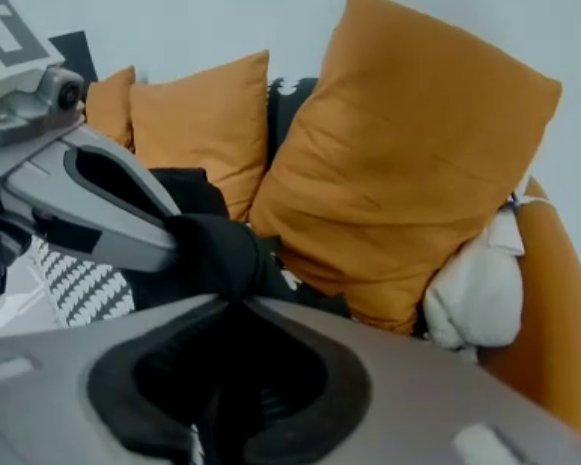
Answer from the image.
The spot at pixel (63,234) sits 0.073 m from the camera.
Of the orange cushions seen at (401,148) and the spot at pixel (62,197), the camera is farther from the orange cushions seen at (401,148).
Measured from the camera, the spot at pixel (387,237) is 0.345 m away.
Looking through the camera, the spot at pixel (57,288) is about 0.326 m away.
Comparing the spot at pixel (115,57) with the spot at pixel (348,92), the nearer to the camera is the spot at pixel (348,92).
The distance from the camera to the spot at pixel (318,6) is 0.338 m.
